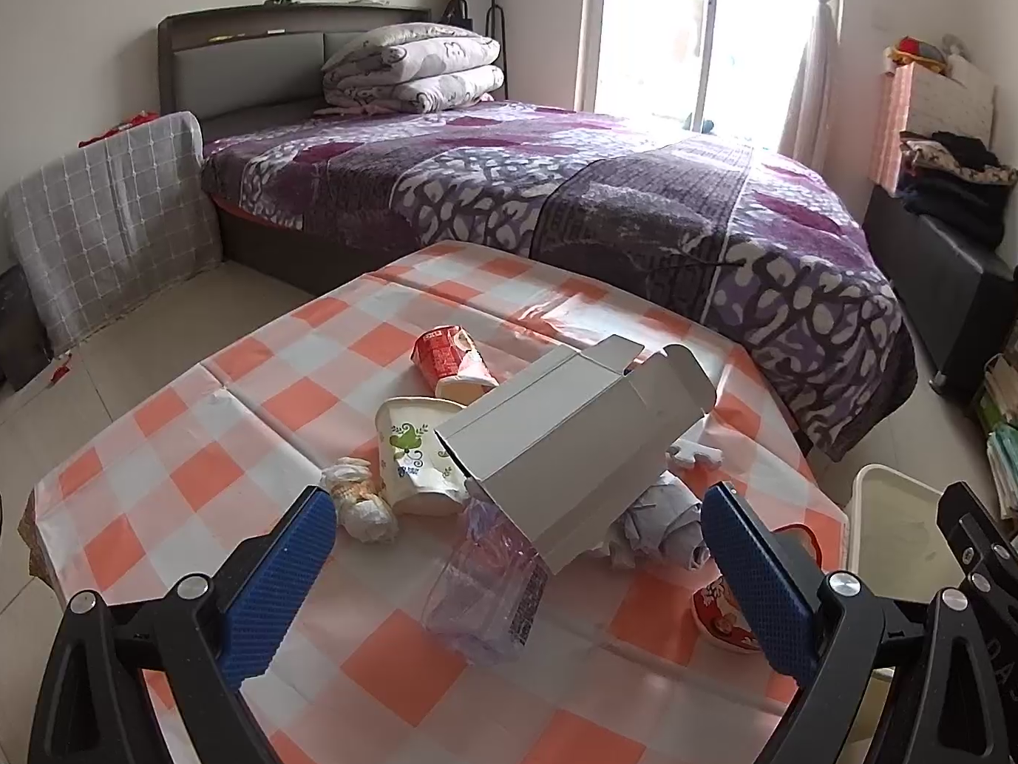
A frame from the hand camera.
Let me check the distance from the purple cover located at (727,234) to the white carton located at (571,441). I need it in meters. Looks like 0.449 meters.
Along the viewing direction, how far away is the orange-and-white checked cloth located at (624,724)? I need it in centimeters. The camera is 18.7 centimeters from the orange-and-white checked cloth located at (624,724).
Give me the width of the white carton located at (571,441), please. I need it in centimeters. Close to 10.3 centimeters.
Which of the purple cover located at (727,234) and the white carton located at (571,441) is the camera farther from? The purple cover is further.
